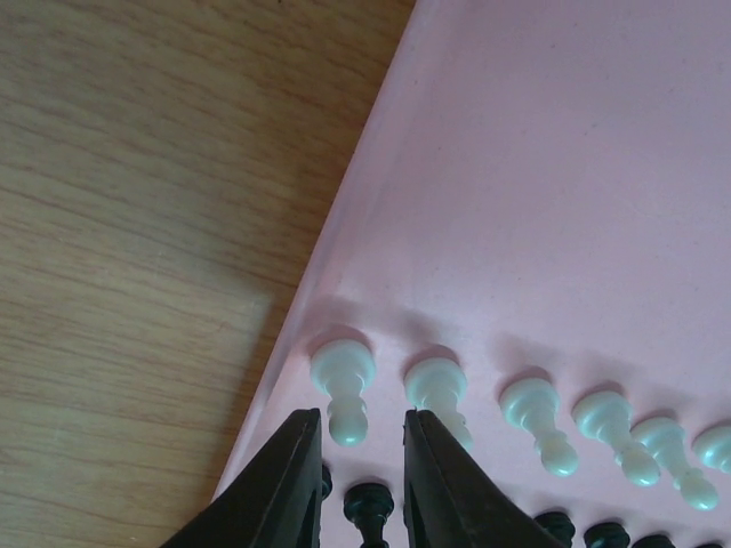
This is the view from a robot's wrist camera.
[request] I'd like the distance from the camera to the spot at 235,55.
1: 19 millimeters
2: 9 millimeters
3: 38 millimeters
4: 78 millimeters
[reply] 4: 78 millimeters
[request] I'd like the distance from the camera to the spot at 230,347.
1: 110 millimeters
2: 156 millimeters
[reply] 1: 110 millimeters
[request] I'd like the distance from the camera to the spot at 637,383.
1: 81 millimeters
2: 126 millimeters
3: 195 millimeters
4: 52 millimeters
[reply] 2: 126 millimeters
[request] I'd like the distance from the camera to the spot at 363,315.
1: 51 millimeters
2: 104 millimeters
[reply] 2: 104 millimeters
[request] I'd like the distance from the camera to the spot at 692,284.
1: 64 millimeters
2: 110 millimeters
3: 22 millimeters
4: 37 millimeters
[reply] 2: 110 millimeters
[request] I'd like the distance from the camera to the spot at 573,183.
1: 180 millimeters
2: 349 millimeters
3: 93 millimeters
[reply] 3: 93 millimeters
[request] distance from camera to the spot at 369,384?
1: 165 millimeters
2: 249 millimeters
3: 109 millimeters
4: 72 millimeters
[reply] 3: 109 millimeters
[request] Calculate the distance from the spot at 692,284 to the spot at 235,55.
1: 116 millimeters
2: 58 millimeters
[reply] 1: 116 millimeters
